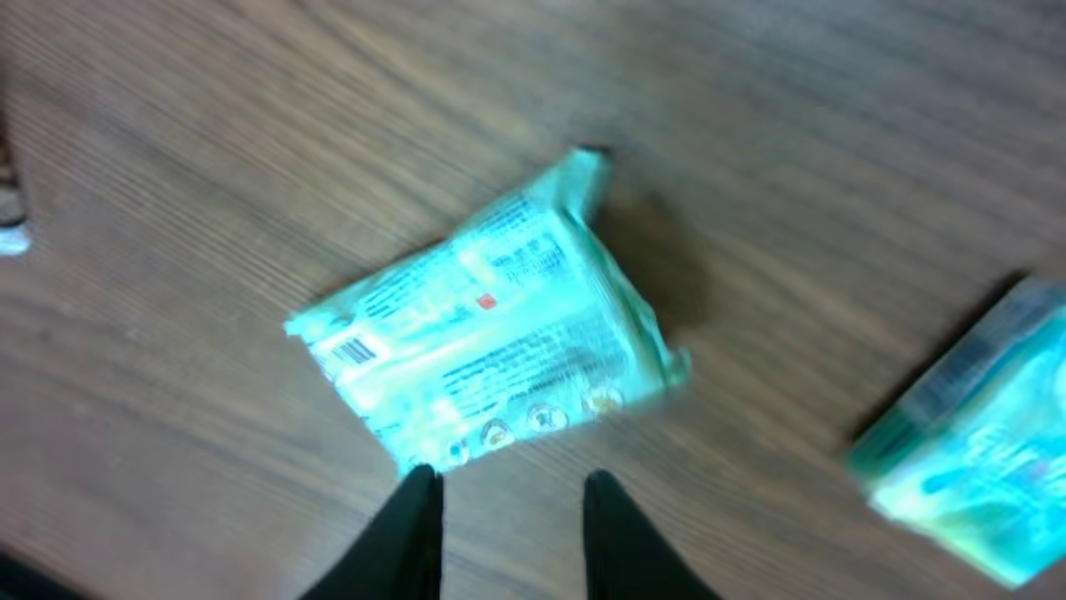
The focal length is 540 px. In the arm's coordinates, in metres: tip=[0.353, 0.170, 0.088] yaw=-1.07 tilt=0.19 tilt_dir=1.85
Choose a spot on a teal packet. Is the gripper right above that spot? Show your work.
Teal packet: at (487, 344)
Where the gripper would land: (572, 335)
Error right in the picture ≈ -0.026 m
Error up in the picture ≈ -0.005 m
Picture right, in the arm's axes = (cos(yaw), sin(yaw)) = (cos(-1.07), sin(-1.07)) = (0.480, -0.877)
Picture up, in the arm's axes = (-sin(yaw), cos(yaw)) = (0.877, 0.480)
Move = error right × picture right + error up × picture up = -0.026 × (0.480, -0.877) + (-0.005) × (0.877, 0.480) = (-0.017, 0.020) m
Goal = tip + move = (0.353, 0.170) + (-0.017, 0.020) = (0.336, 0.190) m
Distance to move = √((-0.017)² + 0.020²) = 0.026 m
Lined up (within 0.02 m)? 0.026 ≥ 0.02, so no
